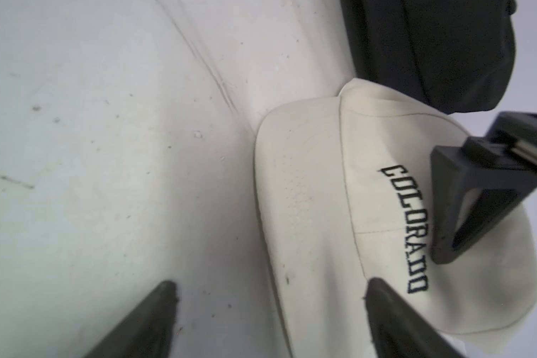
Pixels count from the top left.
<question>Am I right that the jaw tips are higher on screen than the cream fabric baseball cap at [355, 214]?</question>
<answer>No.</answer>
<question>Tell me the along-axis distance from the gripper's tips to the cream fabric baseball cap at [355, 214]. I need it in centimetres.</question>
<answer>Looks like 6.9 centimetres.</answer>
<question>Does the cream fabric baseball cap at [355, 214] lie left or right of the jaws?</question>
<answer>That's right.</answer>
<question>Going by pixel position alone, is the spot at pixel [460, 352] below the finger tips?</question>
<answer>Yes.</answer>
